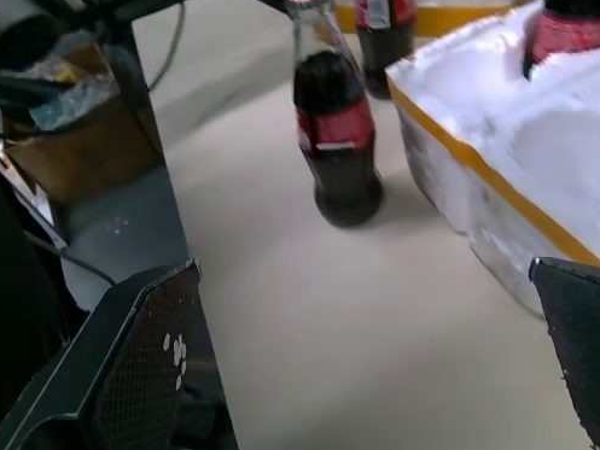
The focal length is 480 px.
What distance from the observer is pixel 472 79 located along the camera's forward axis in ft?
1.113

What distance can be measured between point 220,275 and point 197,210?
85 mm

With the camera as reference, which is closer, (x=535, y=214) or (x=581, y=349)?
(x=581, y=349)

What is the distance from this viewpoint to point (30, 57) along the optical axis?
402mm

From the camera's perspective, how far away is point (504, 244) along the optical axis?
0.913 feet

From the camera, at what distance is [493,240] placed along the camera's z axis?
0.288 m

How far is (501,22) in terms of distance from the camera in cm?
34.0

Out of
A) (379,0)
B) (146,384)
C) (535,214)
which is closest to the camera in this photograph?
(146,384)

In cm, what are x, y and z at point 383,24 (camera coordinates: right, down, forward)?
(7.3, -17.4, 42.1)

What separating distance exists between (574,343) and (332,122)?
0.241 meters

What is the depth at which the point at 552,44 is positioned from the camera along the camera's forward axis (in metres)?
0.316

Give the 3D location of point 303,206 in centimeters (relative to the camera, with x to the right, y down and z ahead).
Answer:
(0.3, -1.5, 41.0)

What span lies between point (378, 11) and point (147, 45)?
1.286ft

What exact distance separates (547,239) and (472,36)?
0.580 ft

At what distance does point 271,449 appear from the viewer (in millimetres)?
282

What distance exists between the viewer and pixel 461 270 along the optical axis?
33.0cm

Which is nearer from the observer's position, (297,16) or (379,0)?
(297,16)

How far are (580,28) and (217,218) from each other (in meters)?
0.302

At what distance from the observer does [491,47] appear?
0.332 metres

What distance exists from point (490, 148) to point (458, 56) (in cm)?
11.2

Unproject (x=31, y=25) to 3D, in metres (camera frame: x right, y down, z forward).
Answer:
(-0.217, -0.161, 0.386)

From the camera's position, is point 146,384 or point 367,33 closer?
point 146,384

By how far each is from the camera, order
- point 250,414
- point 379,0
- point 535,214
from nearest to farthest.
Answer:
point 535,214
point 250,414
point 379,0
